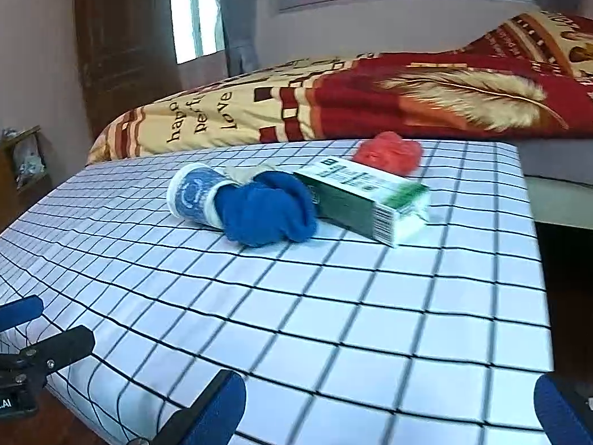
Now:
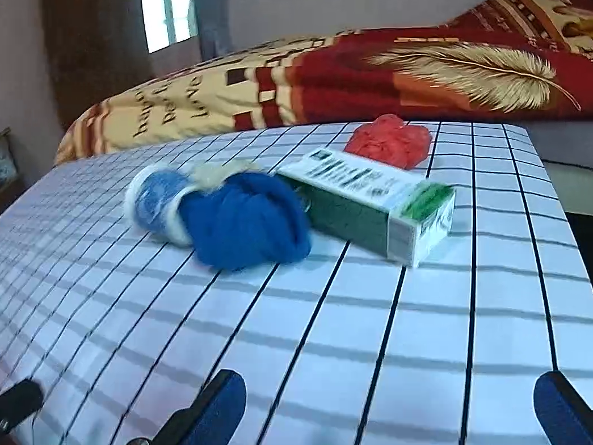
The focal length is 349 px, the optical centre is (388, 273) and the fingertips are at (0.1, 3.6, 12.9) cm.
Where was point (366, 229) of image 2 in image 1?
[358, 216]
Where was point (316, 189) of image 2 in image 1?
[323, 185]
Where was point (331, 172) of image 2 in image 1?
[336, 174]
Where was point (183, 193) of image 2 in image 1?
[219, 185]
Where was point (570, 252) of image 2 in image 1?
[527, 240]
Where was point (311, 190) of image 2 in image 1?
[320, 187]
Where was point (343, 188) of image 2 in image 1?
[343, 185]
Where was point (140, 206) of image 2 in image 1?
[181, 195]
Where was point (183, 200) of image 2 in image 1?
[219, 190]
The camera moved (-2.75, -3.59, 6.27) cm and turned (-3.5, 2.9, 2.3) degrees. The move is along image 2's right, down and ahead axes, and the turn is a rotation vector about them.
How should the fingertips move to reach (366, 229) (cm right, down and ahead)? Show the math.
In image 1: (358, 216)
Lens distortion: small
Corrected for the turn = (358, 216) rotated by (3.5, -2.9, -2.3) degrees = (337, 195)
Disparity in y = 195 - 229 = -34 px
Pixels from centre = 195 - 273 = -78 px
Depth = (focal length * move down - pixels from centre * move ahead) / disparity = (349 * (-3.59) - (-78) * 6.27) / (-34) = (-1252.91 - (-489.06)) / (-34) = -763.85 / (-34) = 22.5 cm
Right of the camera = (x - centre x) * depth / focal length = (366 - 388) * 22.5 / 349 = -1.4 cm
Down from the camera = (y - centre y) * depth / focal length = (229 - 273) * 22.5 / 349 = -2.8 cm
From the fingertips = (right, down, depth) - fingertips = (-1.4, -2.8, 22.5) - (0.1, 3.6, 12.9) = (-1.5, -6.4, 9.6) cm
Between the fingers? no
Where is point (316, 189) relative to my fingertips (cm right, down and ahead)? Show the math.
In image 1: (323, 185)
Lens distortion: small
Corrected for the turn = (323, 185) rotated by (3.5, -2.9, -2.3) degrees = (299, 164)
Disparity in y = 164 - 189 = -25 px
Pixels from centre = 164 - 273 = -109 px
Depth = (focal length * move down - pixels from centre * move ahead) / disparity = (349 * (-3.59) - (-109) * 6.27) / (-25) = (-1252.91 - (-683.43)) / (-25) = -569.48 / (-25) = 22.8 cm
Right of the camera: about -4.9 cm
Down from the camera: about -5.6 cm
From the fingertips = (right, down, depth) - fingertips = (-4.9, -5.6, 22.8) - (0.1, 3.6, 12.9) = (-5.0, -9.2, 9.9) cm
Between the fingers? no
